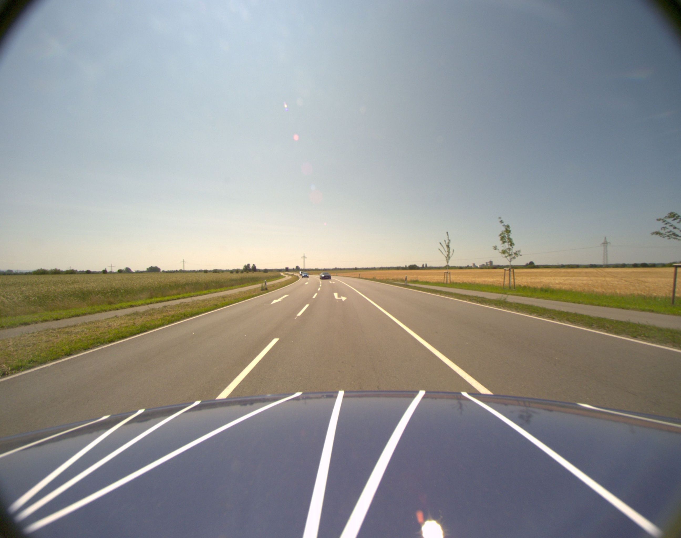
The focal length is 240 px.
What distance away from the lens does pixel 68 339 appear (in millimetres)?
7165

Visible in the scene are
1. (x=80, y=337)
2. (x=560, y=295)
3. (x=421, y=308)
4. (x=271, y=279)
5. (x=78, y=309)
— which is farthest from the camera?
(x=271, y=279)

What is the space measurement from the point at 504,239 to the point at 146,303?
86.8ft

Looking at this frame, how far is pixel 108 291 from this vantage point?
15.5 metres

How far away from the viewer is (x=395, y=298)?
13926 millimetres

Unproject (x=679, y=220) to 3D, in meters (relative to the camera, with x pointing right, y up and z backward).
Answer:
(13.72, 2.10, -9.73)

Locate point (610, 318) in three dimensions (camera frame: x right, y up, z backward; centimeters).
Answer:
(942, -164, -839)

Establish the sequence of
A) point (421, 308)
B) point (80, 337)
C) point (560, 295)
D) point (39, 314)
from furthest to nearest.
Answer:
point (560, 295) > point (39, 314) > point (421, 308) > point (80, 337)

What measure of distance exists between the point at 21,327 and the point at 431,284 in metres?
30.8

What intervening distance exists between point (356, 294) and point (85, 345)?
44.4 ft

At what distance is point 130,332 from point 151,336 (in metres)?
0.91

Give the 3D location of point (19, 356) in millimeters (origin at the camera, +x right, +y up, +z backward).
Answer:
(-7465, -1963, -5534)

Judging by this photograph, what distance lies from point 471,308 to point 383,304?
3796 millimetres

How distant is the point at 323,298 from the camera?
15092 millimetres

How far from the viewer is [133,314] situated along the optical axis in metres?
12.1

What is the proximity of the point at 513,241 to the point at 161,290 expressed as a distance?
2881 centimetres

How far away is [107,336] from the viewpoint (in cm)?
689

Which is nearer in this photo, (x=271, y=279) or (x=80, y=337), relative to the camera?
(x=80, y=337)

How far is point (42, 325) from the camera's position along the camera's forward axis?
9814 millimetres

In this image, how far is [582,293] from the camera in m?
16.9

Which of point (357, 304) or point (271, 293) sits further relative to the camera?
point (271, 293)

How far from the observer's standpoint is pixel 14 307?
1106cm

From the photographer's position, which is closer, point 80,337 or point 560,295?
point 80,337
